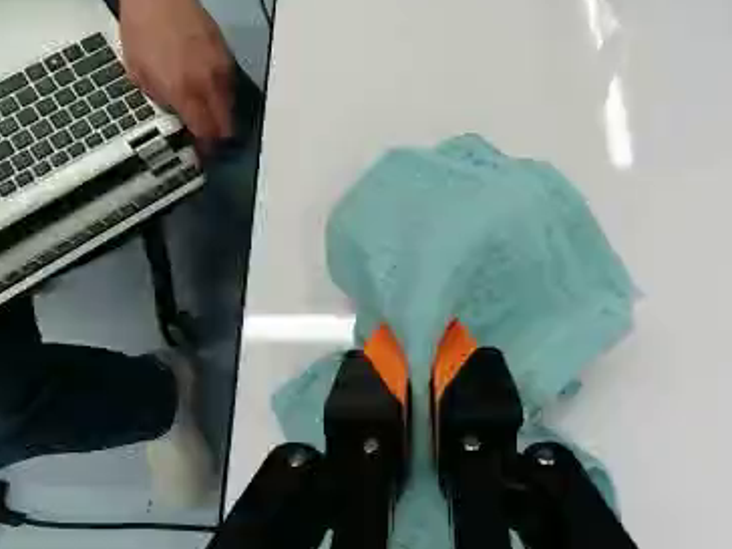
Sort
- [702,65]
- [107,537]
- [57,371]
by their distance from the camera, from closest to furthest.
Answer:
[702,65]
[57,371]
[107,537]

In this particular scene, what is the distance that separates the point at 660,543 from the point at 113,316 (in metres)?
1.113

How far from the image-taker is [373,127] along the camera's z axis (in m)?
0.292

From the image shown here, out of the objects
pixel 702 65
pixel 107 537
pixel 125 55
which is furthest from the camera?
pixel 107 537

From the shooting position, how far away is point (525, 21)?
307mm

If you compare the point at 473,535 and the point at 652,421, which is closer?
the point at 473,535

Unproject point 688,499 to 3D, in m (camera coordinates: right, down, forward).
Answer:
(0.151, 0.106, 0.213)

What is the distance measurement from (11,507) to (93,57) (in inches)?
36.91

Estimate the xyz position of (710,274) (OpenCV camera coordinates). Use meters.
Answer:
(0.188, 0.000, 0.243)

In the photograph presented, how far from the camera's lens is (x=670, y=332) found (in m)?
0.237

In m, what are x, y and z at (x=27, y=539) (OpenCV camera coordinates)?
(-0.633, 0.498, 0.981)

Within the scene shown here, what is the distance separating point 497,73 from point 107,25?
1.340ft

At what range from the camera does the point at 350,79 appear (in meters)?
0.305

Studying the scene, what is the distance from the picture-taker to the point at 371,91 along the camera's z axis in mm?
301

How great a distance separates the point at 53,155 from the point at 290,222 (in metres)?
0.325

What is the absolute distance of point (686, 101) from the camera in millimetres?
277

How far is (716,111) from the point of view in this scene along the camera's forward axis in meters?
0.273

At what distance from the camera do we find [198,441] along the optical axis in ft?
3.154

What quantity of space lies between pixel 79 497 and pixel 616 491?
1076 millimetres

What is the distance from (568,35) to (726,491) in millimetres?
279

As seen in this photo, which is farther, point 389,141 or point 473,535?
point 389,141

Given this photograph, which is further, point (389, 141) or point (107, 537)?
point (107, 537)

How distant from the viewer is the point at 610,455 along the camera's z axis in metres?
0.223
